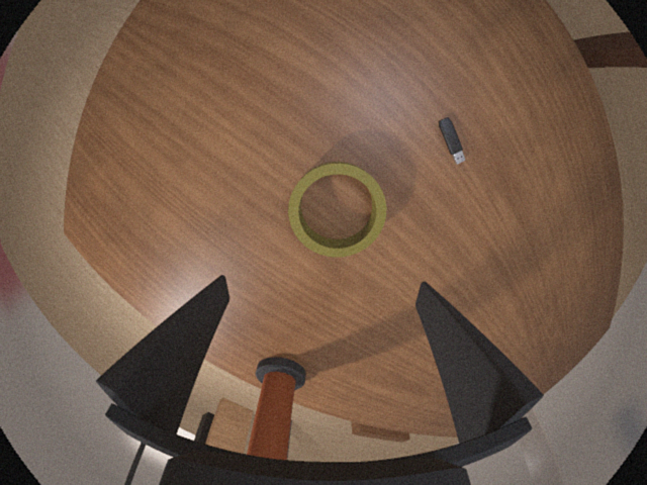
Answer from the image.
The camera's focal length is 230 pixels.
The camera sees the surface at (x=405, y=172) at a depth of 0.225 m.
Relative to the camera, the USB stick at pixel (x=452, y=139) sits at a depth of 0.200 m.
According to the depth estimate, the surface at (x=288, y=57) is 0.177 m from the camera.
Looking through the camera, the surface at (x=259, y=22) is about 0.157 m away.
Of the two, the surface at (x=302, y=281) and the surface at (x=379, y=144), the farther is the surface at (x=302, y=281).
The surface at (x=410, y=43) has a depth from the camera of 0.165 m.
